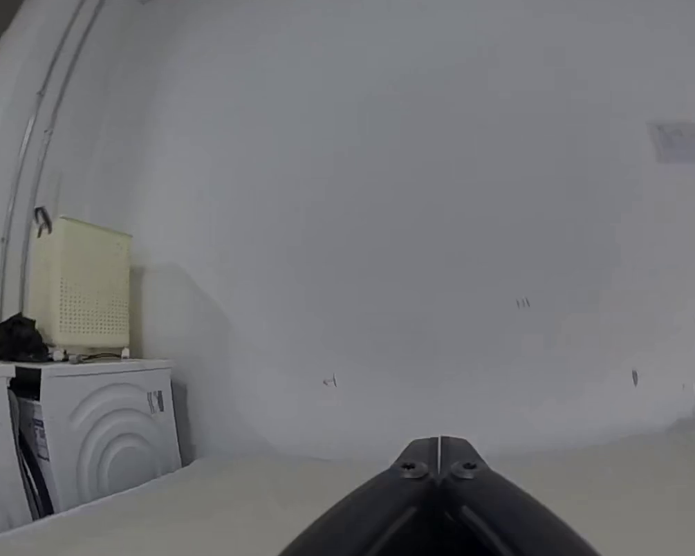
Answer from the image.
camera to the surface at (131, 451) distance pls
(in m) 1.09
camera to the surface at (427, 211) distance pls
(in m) 1.26
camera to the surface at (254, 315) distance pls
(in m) 1.42
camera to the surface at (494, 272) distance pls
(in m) 1.15
